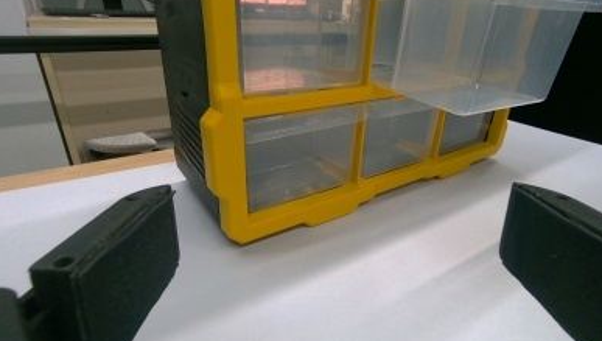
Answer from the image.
Query: How far into the scene is the spot at pixel [251, 126], counting from the camera? Round it.
Result: 24 cm.
Query: Estimate depth: the spot at pixel [145, 245]. Round it.
Result: 7 cm.
Query: How far apart are the spot at pixel [145, 245] and the spot at pixel [439, 321] in real space, point to point? Round it.
Result: 20 cm.
Query: So how far away from us is the spot at pixel [187, 116] in this picture? Round it.
Result: 28 cm.
Query: Estimate the distance from the camera to the spot at pixel [386, 207]. Round it.
Result: 34 cm.
Query: Checking: how far is the spot at pixel [571, 147] from my camera right now? Round it.
Result: 51 cm.
Query: How far is the spot at pixel [439, 321] from where the picture was taken? Round it.
Result: 21 cm.
